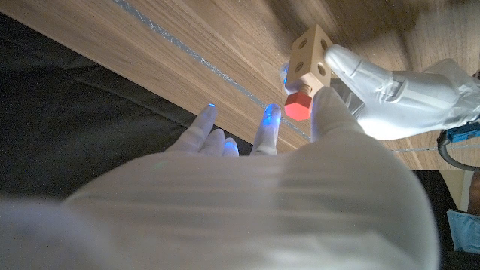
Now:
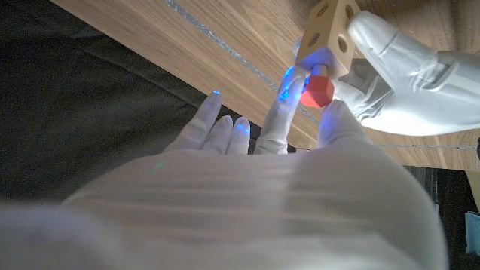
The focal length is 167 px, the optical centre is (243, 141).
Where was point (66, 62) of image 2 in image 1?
[58, 92]
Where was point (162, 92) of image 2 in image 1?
[154, 115]
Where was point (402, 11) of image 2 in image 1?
[364, 39]
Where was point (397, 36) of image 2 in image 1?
[362, 62]
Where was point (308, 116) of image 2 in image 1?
[296, 130]
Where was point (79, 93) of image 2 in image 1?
[70, 121]
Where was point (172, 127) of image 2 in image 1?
[164, 148]
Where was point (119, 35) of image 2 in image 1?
[113, 64]
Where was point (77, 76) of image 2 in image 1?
[69, 104]
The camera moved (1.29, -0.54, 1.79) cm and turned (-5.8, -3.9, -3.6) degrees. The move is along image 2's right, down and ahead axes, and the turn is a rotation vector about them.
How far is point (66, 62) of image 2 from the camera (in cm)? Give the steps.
In image 1: (58, 92)
Lens distortion: small, but non-square pixels can throw off triangulation
Depth by eye ≈ 39.5 cm
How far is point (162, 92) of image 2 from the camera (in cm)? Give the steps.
In image 1: (154, 115)
Lens distortion: small
Without the rotation = (154, 115) rotated by (5.8, 3.9, 3.6) degrees = (169, 93)
Shift in x = 169 − 162 = 7 px, too small to triangulate
Depth by eye ≈ 51.5 cm
